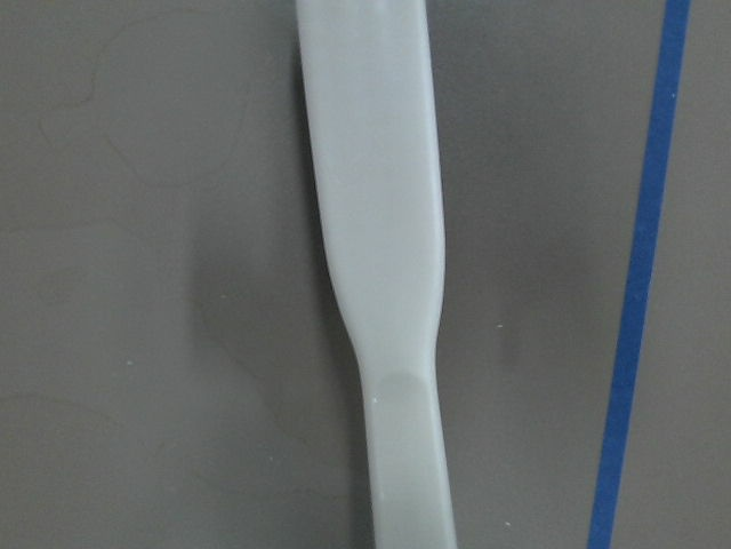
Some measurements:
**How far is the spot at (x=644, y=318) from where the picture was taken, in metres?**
0.222 metres

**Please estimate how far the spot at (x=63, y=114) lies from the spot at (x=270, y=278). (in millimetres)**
105 millimetres

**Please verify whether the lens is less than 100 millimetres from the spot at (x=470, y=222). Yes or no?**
no

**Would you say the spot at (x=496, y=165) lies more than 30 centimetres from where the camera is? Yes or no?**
no

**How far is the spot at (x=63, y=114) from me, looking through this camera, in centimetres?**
21.1 centimetres

